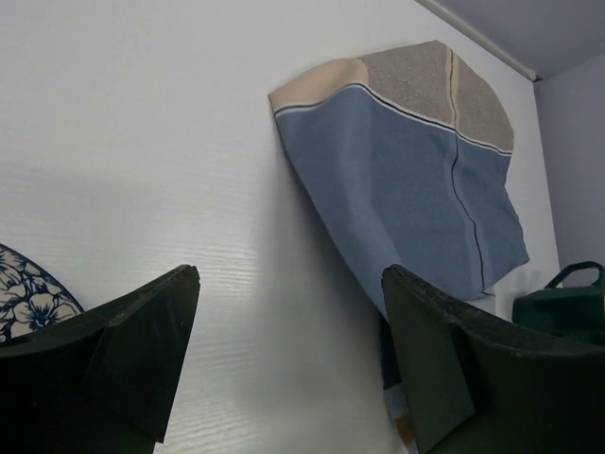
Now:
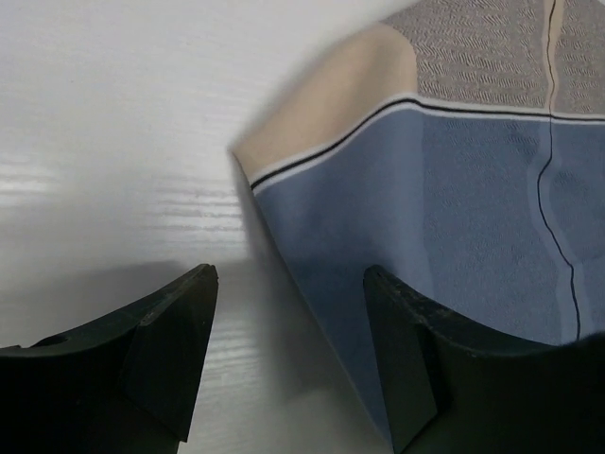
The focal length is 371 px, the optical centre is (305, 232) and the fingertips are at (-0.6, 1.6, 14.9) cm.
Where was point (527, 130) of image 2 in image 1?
[440, 134]
